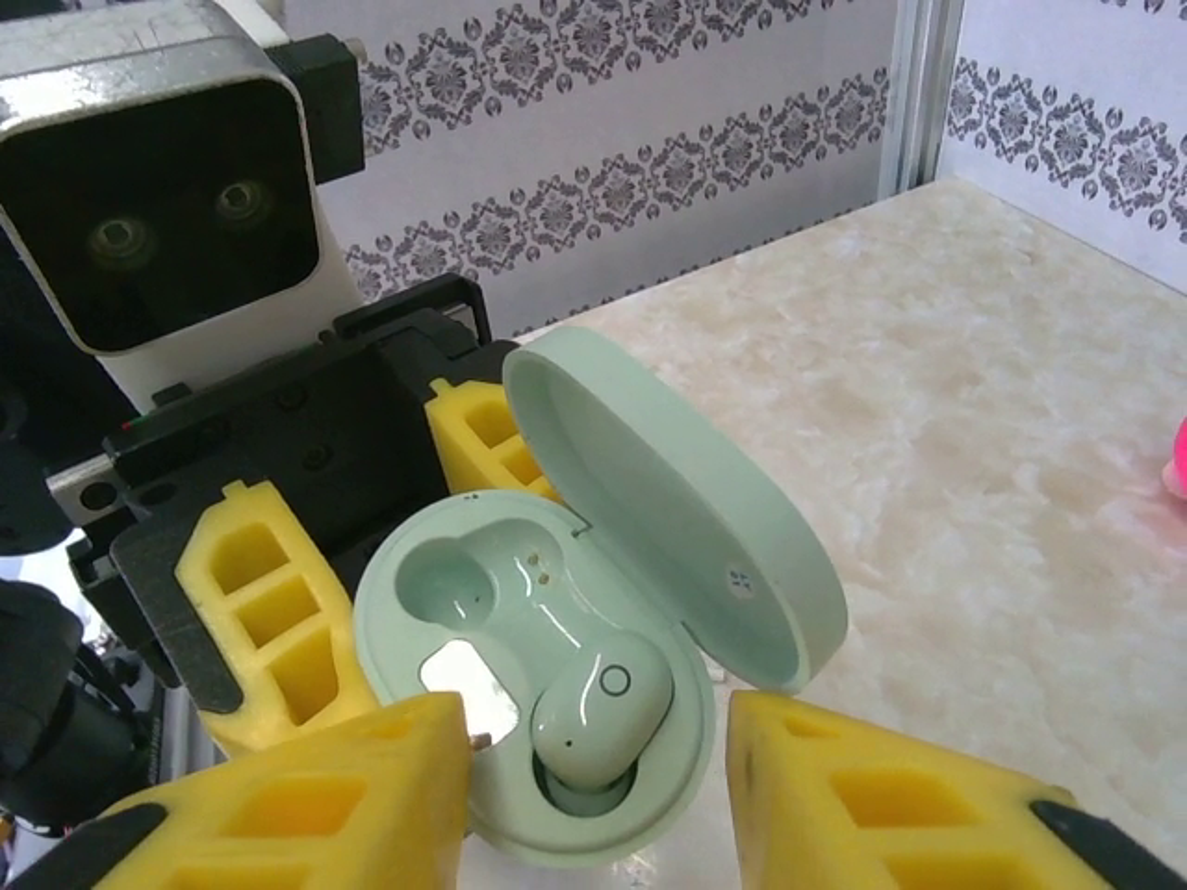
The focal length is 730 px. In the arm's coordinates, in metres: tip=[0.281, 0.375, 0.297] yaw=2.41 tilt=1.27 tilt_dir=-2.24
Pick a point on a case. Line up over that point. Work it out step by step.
Case: pixel (436, 640)
Where the gripper would land: (598, 728)
Gap right in the image ≈ -0.023 m
Gap up in the image ≈ 0.014 m
Image right, in the arm's axes = (cos(yaw), sin(yaw)) = (cos(2.41), sin(2.41)) = (-0.744, 0.668)
Image up, in the arm's axes = (-sin(yaw), cos(yaw)) = (-0.668, -0.744)
Move = gap right × image right + gap up × image up = -0.023 × (-0.744, 0.668) + 0.014 × (-0.668, -0.744) = (0.008, -0.026) m
Goal = tip + move = (0.281, 0.375) + (0.008, -0.026) = (0.289, 0.349) m
Distance to move = √(0.008² + (-0.026)²) = 0.027 m
Lined up before moving (within 0.02 m)? 0.027 ≥ 0.02, so no
